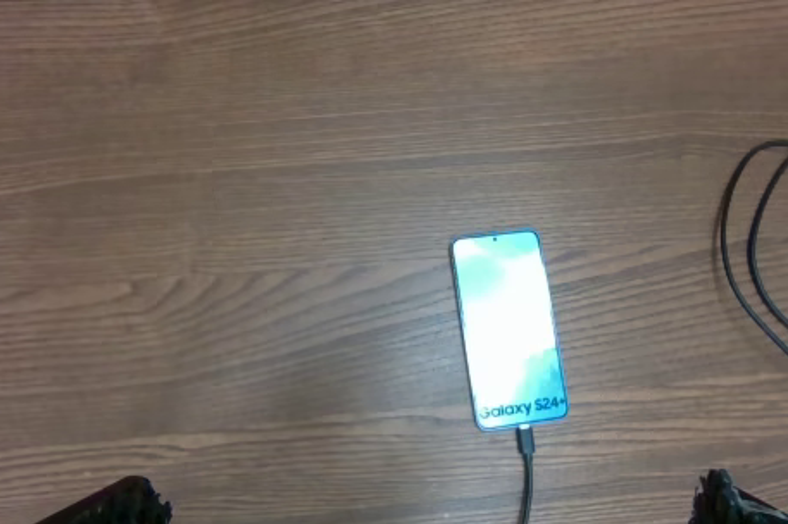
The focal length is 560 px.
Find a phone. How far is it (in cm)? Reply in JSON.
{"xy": [504, 295], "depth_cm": 46.1}
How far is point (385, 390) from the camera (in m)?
0.449
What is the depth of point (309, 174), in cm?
47.3
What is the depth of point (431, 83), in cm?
49.6
